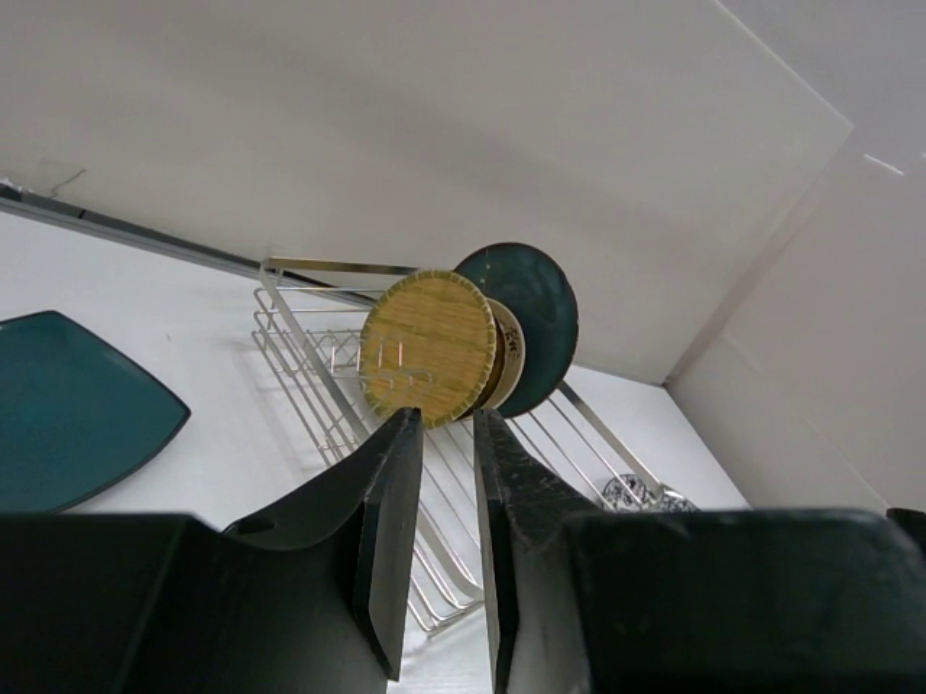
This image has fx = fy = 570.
Prompt: How far should I advance the hand so its fingertips are level with the teal square plate near [84, 415]? Measure in centimetres. Just the number.
Response: 16.3

Prompt: To get my fingers lined up with the teal square plate near [84, 415], which way and how far do I move sideways? Measure in centimetres. Just the number. Use signs: + is right.
Response: -29.8

